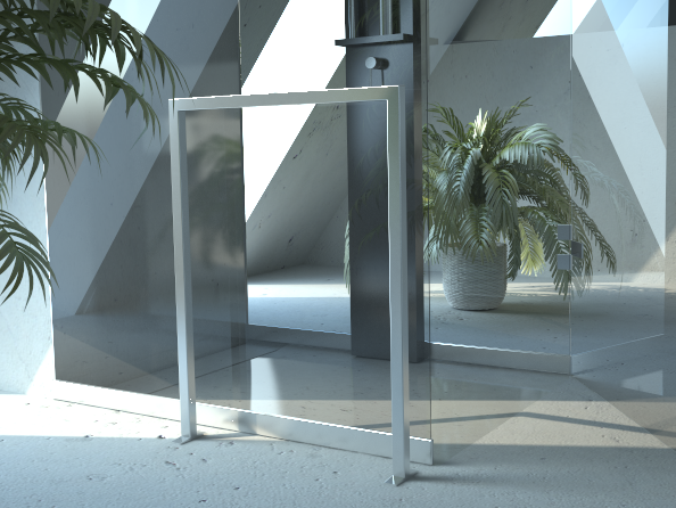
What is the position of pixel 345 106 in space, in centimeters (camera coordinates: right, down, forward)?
(2, -34, 236)

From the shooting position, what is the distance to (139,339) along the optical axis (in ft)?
9.08

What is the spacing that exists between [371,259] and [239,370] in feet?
1.63

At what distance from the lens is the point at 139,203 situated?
2.71 metres

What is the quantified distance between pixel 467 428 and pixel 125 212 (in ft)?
3.54

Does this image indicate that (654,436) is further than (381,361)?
Yes

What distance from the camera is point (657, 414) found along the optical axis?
2.54 m

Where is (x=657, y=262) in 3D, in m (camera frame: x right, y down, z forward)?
(0.77, 0.02, 2.51)

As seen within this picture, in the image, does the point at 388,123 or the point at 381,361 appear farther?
the point at 381,361

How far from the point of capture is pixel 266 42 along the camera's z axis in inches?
96.5

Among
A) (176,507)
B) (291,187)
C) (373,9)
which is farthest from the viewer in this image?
(291,187)

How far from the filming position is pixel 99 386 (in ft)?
9.40

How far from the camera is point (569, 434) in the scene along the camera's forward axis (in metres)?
2.59

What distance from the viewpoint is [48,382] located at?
2971 mm

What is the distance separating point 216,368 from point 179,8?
940 mm

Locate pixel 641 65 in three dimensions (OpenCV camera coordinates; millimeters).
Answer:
(747, -467, 2570)

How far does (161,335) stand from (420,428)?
2.58 feet

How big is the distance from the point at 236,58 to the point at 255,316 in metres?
0.65

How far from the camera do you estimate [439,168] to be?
3.36 meters

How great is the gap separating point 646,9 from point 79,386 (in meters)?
1.83

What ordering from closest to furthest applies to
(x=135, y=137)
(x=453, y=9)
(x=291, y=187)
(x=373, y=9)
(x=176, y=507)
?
(x=176, y=507)
(x=373, y=9)
(x=291, y=187)
(x=135, y=137)
(x=453, y=9)

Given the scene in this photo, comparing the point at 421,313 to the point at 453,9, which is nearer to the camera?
the point at 421,313

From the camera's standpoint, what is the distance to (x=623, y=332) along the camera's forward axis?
275 centimetres
